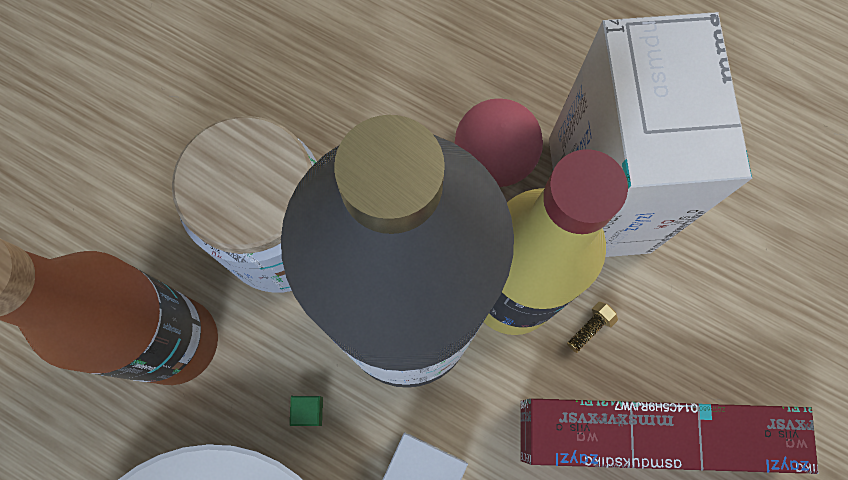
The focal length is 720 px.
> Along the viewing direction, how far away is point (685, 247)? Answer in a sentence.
The camera is separated from point (685, 247) by 51.3 cm.
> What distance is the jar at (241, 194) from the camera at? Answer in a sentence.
The estimated depth of the jar at (241, 194) from the camera is 39.4 cm.
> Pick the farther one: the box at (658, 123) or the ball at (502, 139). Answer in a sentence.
Looking at the box at (658, 123) and the ball at (502, 139), the one further back is the ball.
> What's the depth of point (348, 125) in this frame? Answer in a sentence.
Relative to the camera, point (348, 125) sits at a depth of 53.4 cm.
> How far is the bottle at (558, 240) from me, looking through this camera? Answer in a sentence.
The bottle at (558, 240) has a depth from the camera of 30.9 cm.
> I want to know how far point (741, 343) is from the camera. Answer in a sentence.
Point (741, 343) is at a depth of 49.6 cm.
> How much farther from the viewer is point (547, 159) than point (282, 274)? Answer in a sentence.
The front-to-back separation from point (282, 274) back to point (547, 159) is 8.2 cm.
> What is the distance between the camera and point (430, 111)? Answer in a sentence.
From where the picture was taken, point (430, 111) is about 53.7 cm away.
